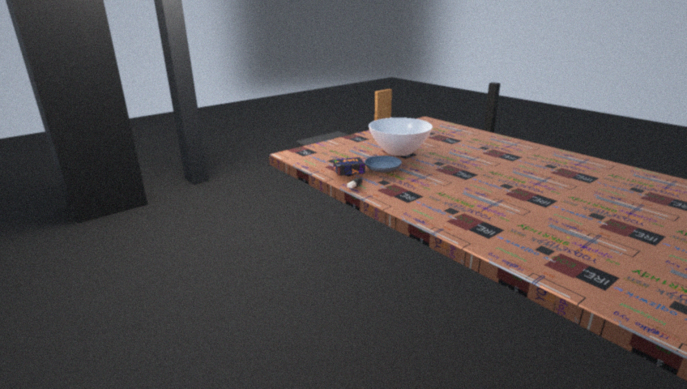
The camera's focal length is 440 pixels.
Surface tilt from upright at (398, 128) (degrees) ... 30
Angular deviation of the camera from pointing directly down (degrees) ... 66
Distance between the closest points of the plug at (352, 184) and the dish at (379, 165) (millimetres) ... 65
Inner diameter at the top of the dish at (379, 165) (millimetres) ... 81
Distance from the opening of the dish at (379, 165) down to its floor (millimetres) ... 13
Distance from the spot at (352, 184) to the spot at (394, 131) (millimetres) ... 324
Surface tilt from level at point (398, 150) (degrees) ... 49
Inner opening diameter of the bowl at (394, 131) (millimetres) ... 153
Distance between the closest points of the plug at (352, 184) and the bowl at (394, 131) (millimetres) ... 165
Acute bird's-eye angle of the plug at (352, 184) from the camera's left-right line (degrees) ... 52
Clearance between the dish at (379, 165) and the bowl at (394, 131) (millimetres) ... 29
